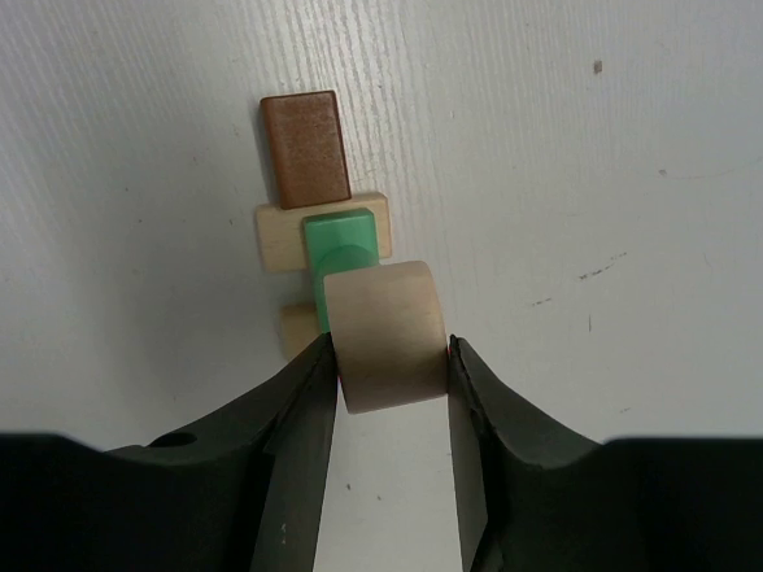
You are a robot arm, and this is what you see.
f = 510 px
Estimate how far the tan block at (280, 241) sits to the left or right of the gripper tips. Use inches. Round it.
Left 2 inches
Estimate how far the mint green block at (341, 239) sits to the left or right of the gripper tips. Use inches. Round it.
Left 1 inch
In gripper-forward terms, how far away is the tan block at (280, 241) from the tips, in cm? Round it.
8 centimeters
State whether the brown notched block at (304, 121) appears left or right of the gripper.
Left
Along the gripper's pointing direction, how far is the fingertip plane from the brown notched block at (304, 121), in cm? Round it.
10 centimeters
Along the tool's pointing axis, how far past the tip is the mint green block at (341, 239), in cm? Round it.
8 centimeters
